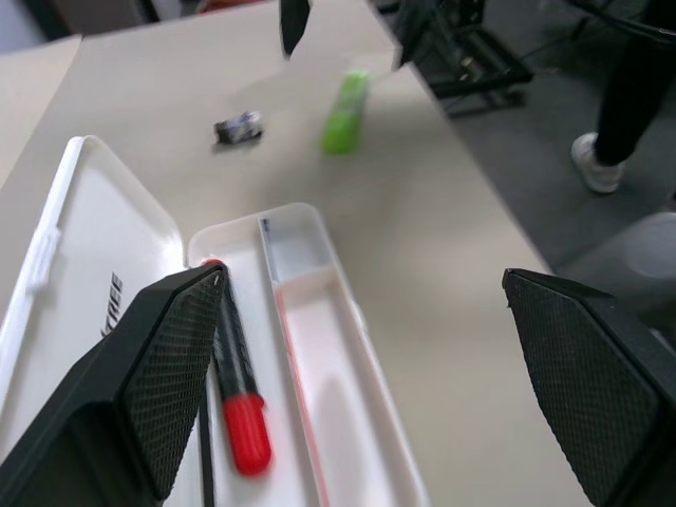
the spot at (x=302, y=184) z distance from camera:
30.5 cm.
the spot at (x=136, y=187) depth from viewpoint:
23.1 cm.
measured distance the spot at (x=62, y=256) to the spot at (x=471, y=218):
21.8 cm.
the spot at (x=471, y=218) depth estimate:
26.5 cm.
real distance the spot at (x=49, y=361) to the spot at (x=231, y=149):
25.1 cm.
